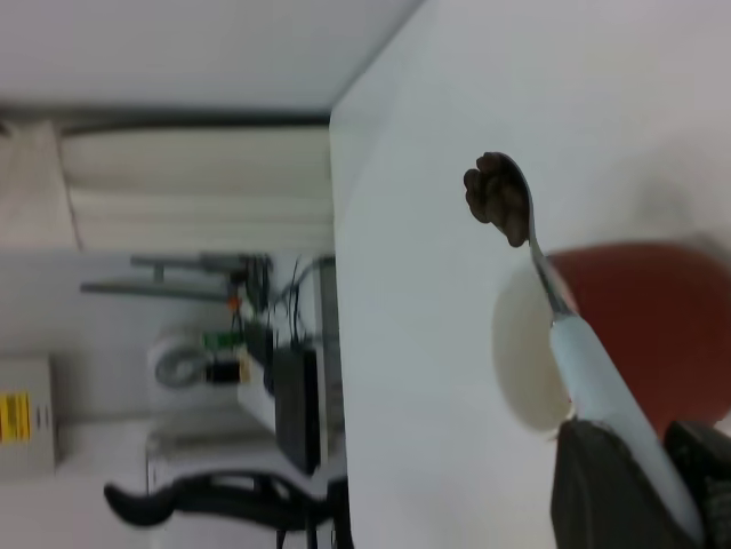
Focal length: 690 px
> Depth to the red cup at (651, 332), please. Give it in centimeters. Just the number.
27.4
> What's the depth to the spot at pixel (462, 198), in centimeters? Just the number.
55.4
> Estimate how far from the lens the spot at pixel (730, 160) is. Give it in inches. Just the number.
11.9
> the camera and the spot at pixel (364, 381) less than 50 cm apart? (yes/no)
No.
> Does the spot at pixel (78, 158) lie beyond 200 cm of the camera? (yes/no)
No.
